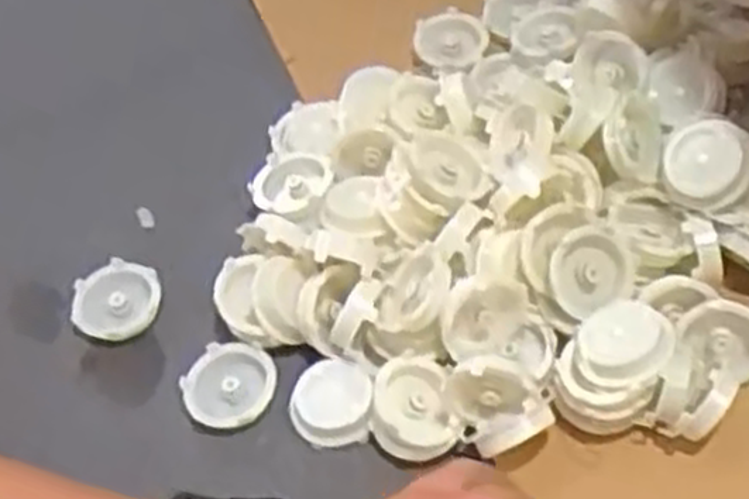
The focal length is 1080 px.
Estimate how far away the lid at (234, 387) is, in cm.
68.1
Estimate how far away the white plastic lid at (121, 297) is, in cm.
72.7
